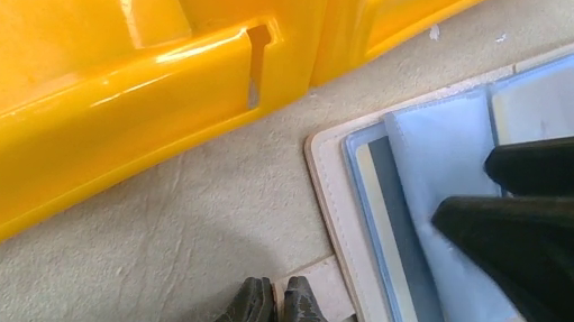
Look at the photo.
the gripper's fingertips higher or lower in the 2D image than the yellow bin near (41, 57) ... lower
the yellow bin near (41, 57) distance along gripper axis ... 25 millimetres
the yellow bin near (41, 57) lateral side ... left
